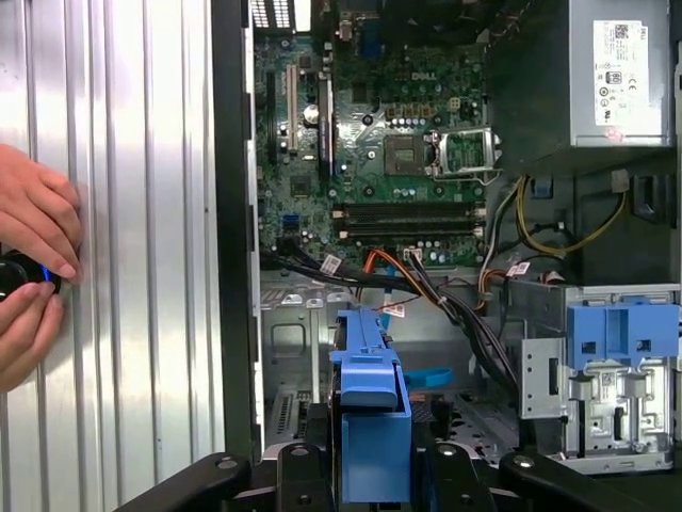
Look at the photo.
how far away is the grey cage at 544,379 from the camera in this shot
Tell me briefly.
The distance from the camera to the grey cage at 544,379 is 12.4in.

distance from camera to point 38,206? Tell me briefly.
Relative to the camera, point 38,206 sits at a depth of 15.8in.

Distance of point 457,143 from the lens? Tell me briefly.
The distance from the camera to point 457,143 is 17.7in.

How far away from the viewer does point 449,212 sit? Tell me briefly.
Point 449,212 appears at a camera distance of 17.5in.

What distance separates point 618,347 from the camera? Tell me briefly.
Point 618,347 has a depth from the camera of 12.3in.

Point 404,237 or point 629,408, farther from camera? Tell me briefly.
As for point 404,237 and point 629,408, the farther away is point 404,237.

